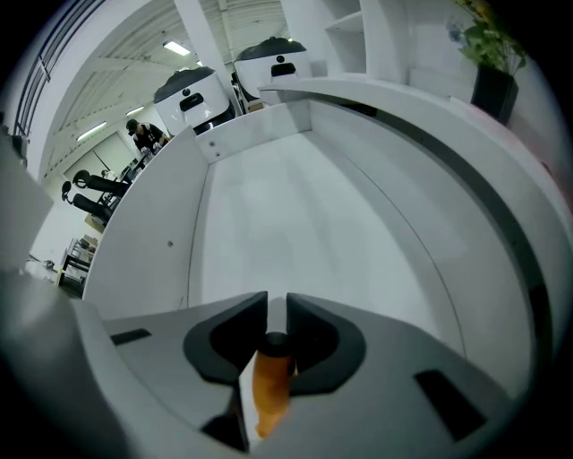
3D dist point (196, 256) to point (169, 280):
0.053 m
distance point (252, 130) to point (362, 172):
0.265 m
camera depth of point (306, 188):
0.196 m
